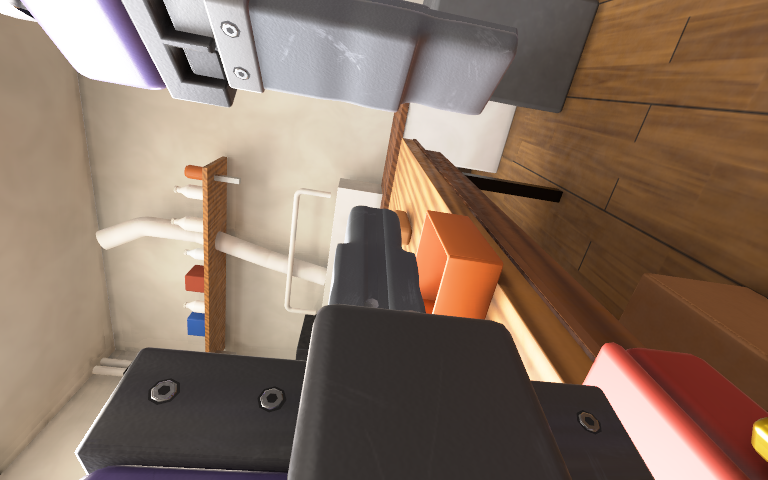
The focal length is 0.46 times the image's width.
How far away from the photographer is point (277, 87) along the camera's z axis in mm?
117

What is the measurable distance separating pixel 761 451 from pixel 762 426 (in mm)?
10

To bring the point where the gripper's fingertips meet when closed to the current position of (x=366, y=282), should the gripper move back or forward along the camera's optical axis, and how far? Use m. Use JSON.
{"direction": "back", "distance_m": 0.049}

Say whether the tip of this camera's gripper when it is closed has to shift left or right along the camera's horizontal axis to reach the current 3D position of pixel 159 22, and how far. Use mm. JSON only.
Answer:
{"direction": "left", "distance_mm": 54}

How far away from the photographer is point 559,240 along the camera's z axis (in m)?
1.655

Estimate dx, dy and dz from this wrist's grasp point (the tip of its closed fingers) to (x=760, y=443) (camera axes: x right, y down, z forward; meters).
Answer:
(0.140, 0.075, -0.029)

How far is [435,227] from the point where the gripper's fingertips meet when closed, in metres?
0.400

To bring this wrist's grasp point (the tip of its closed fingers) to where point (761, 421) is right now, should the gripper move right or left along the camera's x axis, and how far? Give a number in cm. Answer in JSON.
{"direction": "right", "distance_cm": 14.1}

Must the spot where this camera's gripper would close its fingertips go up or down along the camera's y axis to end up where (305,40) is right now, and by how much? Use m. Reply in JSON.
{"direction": "up", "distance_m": 0.052}

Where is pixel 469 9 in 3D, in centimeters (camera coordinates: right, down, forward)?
(37.1, -100.0, 158.1)

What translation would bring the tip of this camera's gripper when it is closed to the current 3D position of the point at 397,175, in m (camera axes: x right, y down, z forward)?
(0.067, -0.290, 1.494)

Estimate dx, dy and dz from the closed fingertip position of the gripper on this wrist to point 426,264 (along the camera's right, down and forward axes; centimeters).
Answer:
(8.3, 4.7, 50.3)

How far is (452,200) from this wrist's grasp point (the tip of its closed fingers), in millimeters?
690

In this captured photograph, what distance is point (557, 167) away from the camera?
5.758 ft

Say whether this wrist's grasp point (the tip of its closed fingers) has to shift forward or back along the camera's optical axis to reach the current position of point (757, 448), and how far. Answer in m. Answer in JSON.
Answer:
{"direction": "back", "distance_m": 0.026}

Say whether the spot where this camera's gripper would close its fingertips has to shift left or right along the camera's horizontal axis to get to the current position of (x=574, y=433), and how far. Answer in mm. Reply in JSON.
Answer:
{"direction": "right", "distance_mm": 42}

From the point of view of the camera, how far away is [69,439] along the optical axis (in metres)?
2.735

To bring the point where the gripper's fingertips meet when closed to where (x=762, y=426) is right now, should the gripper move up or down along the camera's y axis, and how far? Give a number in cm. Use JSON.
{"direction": "down", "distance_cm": 6.8}
